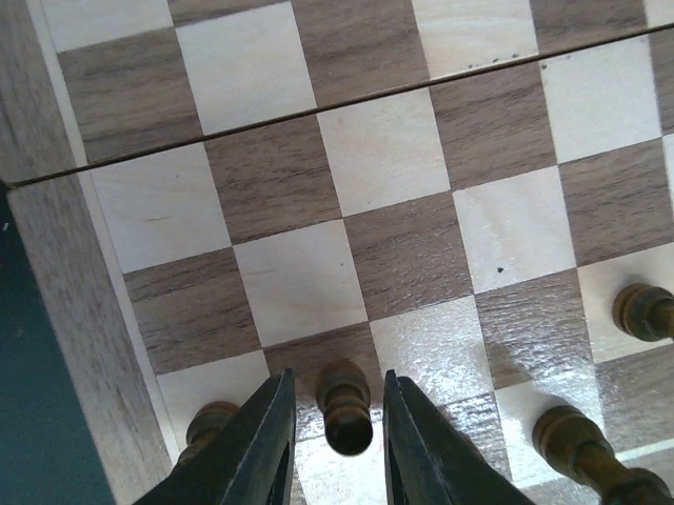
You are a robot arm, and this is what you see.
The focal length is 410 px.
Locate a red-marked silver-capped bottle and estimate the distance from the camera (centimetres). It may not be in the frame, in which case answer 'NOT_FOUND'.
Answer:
NOT_FOUND
What's the camera depth reading for the surface at <278, 60>? A rough figure will do.
Answer:
Approximately 11 centimeters.
What's the depth of the dark pawn located at <348, 420> in this frame? A rough figure will do. It may not be in the frame, in which case answer 'NOT_FOUND'.
Answer:
Approximately 9 centimeters.
what is distance of the surface at <558, 484> to the camera
A rough figure will do.
Answer:
Approximately 12 centimeters.
